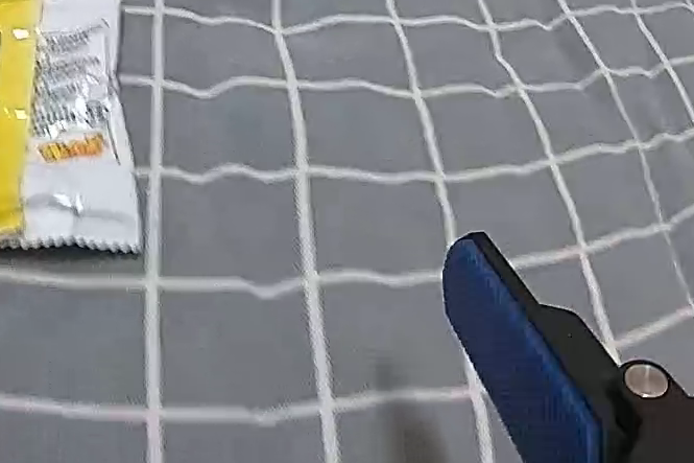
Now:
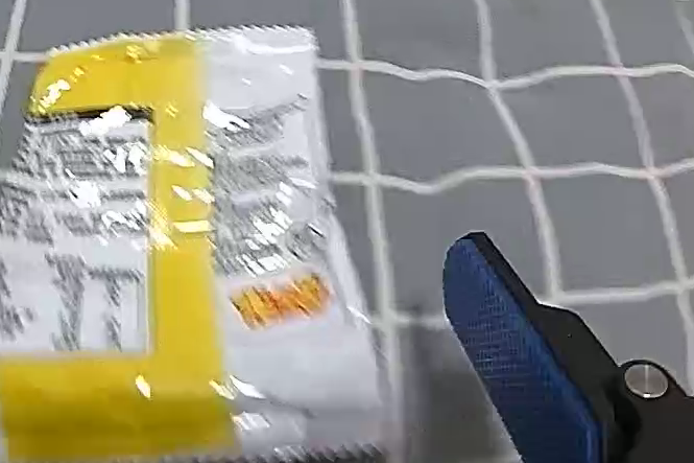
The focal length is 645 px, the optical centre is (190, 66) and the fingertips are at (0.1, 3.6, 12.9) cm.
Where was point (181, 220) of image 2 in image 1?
[11, 100]
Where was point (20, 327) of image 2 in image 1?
out of view
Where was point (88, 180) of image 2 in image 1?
out of view
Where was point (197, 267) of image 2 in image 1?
[18, 129]
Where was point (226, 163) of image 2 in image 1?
[47, 65]
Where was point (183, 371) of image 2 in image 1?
out of view
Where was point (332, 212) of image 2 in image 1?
[116, 94]
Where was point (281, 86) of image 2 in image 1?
[92, 15]
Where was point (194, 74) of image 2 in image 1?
[33, 11]
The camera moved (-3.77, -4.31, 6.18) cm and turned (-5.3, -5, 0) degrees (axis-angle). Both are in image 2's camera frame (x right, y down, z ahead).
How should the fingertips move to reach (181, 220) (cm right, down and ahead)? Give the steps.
Match in image 1: (11, 100)
Lens distortion: small
Without the rotation = (11, 100) rotated by (5.3, 5, 0) degrees = (70, 40)
Parallax in y = 40 - 220 = -180 px
Pixels from centre = 40 - 66 = -26 px
Depth = (focal length * move down - pixels from centre * move ahead) / parallax = (645 * (-4.31) - (-26) * 6.18) / (-180) = (-2779.95 - (-160.68)) / (-180) = -2619.27 / (-180) = 14.6 cm
Right of the camera = (x - centre x) * depth / focal length = (181 - 190) * 14.6 / 645 = -0.2 cm
Down from the camera = (y - centre y) * depth / focal length = (220 - 66) * 14.6 / 645 = 3.5 cm
Offset = (right, down, depth) - fingertips = (-0.2, 3.5, 14.6) - (0.1, 3.6, 12.9) = (-0.3, -0.1, 1.7) cm
Between the fingers? no
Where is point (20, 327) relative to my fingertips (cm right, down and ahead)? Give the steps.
Match in image 1: out of view, so can't triangulate
Depth ≈ 12.3 cm
Right of the camera ≈ -3.5 cm
Down from the camera ≈ 5.4 cm
Offset = (right, down, depth) - fingertips = (-3.5, 5.4, 12.3) - (0.1, 3.6, 12.9) = (-3.6, 1.8, -0.6) cm
Between the fingers? maybe
